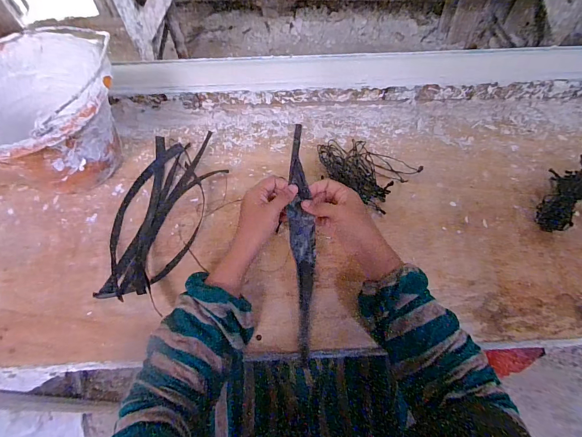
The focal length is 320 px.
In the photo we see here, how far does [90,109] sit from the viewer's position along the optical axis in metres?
0.436

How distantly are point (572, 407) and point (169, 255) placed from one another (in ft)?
4.904

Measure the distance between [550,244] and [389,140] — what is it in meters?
0.314

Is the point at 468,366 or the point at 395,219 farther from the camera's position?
the point at 395,219

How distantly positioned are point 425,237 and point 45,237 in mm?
610

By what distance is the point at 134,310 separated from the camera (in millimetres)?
451

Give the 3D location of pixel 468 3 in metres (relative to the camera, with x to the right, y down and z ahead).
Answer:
(1.071, -1.295, 1.953)

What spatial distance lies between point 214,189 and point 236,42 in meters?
1.977

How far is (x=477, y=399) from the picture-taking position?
358 mm

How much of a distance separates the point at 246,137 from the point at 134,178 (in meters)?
0.217

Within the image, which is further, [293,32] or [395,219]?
[293,32]

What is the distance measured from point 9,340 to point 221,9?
2.396 meters

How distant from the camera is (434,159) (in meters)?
0.604

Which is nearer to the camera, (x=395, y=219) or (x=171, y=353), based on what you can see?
(x=171, y=353)

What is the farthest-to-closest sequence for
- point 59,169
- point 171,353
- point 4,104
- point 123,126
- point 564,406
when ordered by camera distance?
point 564,406, point 123,126, point 4,104, point 59,169, point 171,353

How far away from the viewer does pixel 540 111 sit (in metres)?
0.664

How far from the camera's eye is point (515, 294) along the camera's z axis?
47.5 cm

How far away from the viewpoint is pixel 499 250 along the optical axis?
518 mm

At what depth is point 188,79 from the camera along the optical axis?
0.669m

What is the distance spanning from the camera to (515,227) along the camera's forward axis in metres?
0.528

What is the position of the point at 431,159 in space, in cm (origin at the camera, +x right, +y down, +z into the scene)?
(26.1, -11.0, 60.4)

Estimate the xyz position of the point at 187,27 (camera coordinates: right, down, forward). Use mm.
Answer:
(-711, -1312, 2225)

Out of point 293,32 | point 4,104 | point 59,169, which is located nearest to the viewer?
point 59,169
